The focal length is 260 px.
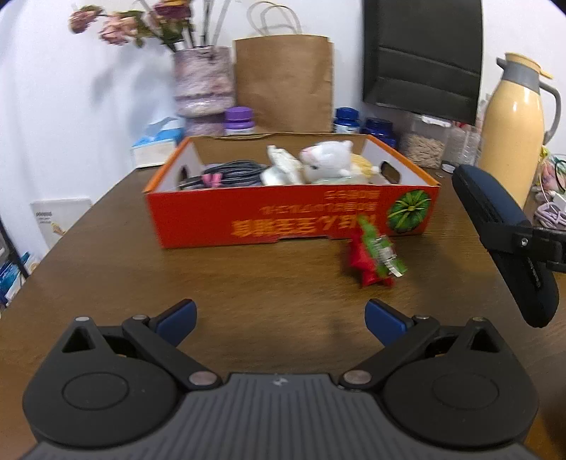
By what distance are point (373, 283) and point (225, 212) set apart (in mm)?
159

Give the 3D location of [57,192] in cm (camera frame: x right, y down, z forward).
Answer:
(-85.3, -16.5, 72.4)

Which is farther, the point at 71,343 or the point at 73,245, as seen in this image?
the point at 73,245

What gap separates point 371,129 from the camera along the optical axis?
54.1 cm

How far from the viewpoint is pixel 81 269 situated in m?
0.244

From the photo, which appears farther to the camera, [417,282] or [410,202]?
[410,202]

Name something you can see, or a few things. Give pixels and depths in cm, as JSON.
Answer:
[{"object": "red box", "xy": [283, 216], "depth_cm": 26.6}, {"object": "table", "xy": [106, 269], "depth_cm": 24.7}]

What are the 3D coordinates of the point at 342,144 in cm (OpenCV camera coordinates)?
(7.4, -11.1, 30.1)

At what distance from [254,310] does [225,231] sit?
94mm

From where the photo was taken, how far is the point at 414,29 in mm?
357

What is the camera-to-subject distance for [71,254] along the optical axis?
267 millimetres

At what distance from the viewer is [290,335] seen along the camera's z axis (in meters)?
0.194

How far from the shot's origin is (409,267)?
0.259 metres

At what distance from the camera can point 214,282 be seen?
240 mm

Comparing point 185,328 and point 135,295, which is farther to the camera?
point 135,295

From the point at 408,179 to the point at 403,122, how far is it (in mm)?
275

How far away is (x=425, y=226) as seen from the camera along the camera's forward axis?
0.301 metres

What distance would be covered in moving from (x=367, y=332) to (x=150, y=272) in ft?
0.703
